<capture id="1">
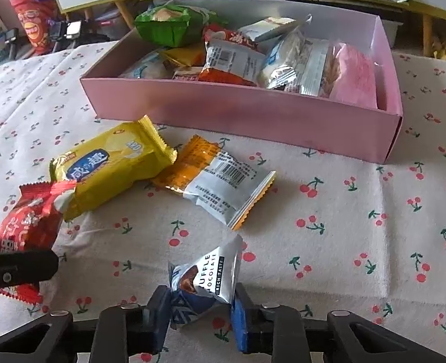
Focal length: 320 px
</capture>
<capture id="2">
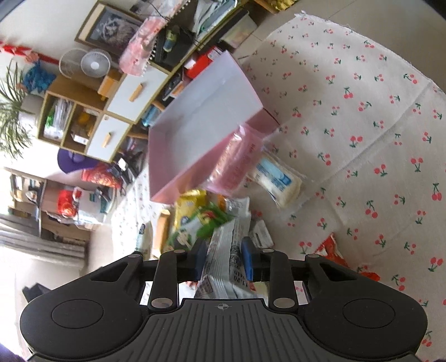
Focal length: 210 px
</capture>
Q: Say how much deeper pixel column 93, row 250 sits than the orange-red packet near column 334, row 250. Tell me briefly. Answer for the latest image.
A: It's 180.4 centimeters deeper.
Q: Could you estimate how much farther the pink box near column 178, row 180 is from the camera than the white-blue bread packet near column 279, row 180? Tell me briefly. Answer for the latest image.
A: 9.6 centimeters more distance.
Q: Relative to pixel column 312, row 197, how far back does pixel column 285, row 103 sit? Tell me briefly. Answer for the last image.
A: About 5.2 centimeters.
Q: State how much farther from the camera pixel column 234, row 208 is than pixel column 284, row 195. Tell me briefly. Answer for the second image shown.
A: Around 4.5 centimeters, I think.
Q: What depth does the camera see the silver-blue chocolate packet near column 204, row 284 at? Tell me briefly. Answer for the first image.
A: I'd say 12.1 centimeters.
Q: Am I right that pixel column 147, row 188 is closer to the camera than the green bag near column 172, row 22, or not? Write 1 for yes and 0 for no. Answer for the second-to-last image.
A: 1
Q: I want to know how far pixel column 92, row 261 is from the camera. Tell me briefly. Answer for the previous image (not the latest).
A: The camera is 18.4 centimeters from pixel column 92, row 261.
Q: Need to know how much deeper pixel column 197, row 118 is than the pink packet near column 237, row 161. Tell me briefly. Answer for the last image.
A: About 15.1 centimeters further away.
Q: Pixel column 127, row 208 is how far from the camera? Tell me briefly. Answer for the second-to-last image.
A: Pixel column 127, row 208 sits about 20.9 centimeters away.
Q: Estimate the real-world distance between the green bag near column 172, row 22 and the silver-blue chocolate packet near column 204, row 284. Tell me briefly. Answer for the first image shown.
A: They're about 24.1 centimeters apart.
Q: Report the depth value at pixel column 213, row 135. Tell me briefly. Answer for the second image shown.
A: I'd say 35.4 centimeters.
